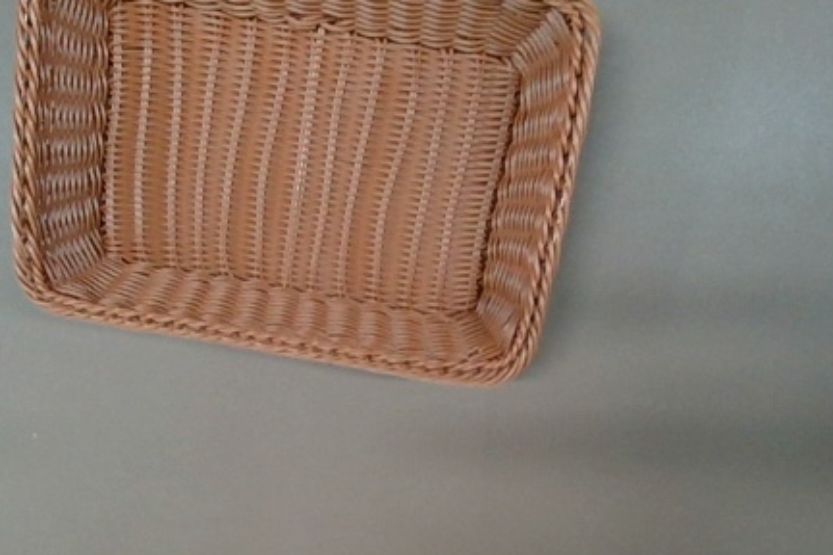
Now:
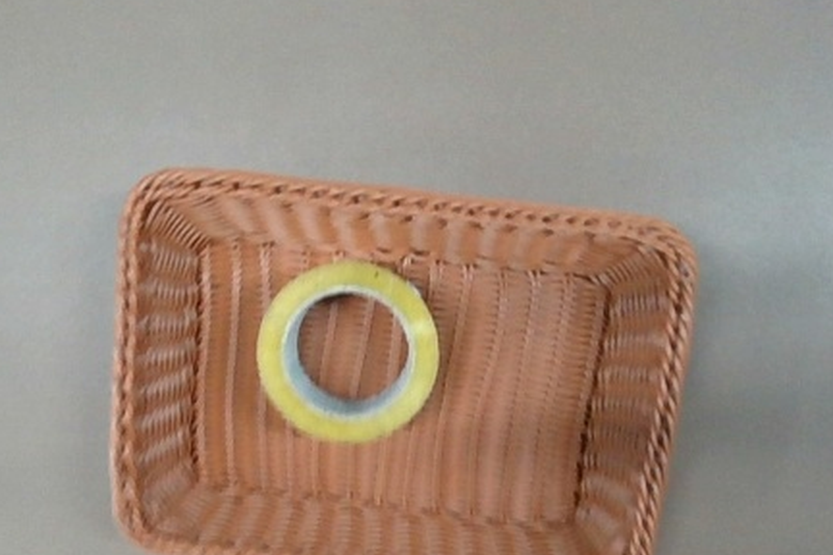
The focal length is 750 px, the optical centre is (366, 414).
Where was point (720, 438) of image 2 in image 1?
[621, 236]
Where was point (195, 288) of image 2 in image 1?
[105, 48]
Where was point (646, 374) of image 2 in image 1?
[547, 152]
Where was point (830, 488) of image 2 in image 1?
[723, 293]
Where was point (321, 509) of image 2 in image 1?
[227, 287]
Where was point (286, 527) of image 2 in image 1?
[191, 299]
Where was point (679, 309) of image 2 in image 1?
[580, 78]
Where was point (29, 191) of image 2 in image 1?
out of view
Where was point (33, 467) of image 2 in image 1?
out of view
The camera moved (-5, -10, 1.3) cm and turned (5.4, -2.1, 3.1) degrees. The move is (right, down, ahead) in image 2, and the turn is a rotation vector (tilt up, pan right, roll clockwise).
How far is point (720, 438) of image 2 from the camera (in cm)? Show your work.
Same point in image 1: (621, 236)
Lens distortion: small
Without the rotation = (621, 236) rotated by (-5.4, 2.1, -3.1) degrees = (639, 293)
Parallax in y = 293 - 438 = -145 px
Pixels from centre = 293 - 414 = -121 px
Depth = (focal length * move down - pixels from centre * move ahead) / parallax = (750 * (-10) - (-121) * 1.3) / (-145) = (-7500 - (-157.3)) / (-145) = -7342.7 / (-145) = 50.6 cm
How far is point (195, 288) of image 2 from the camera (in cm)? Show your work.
Same point in image 1: (105, 48)
Lens distortion: small
Without the rotation = (105, 48) rotated by (-5.4, 2.1, -3.1) degrees = (128, 149)
Parallax in y = 149 - 288 = -139 px
Pixels from centre = 149 - 414 = -265 px
Depth = (focal length * move down - pixels from centre * move ahead) / parallax = (750 * (-10) - (-265) * 1.3) / (-139) = (-7500 - (-344.5)) / (-139) = -7155.5 / (-139) = 51.5 cm
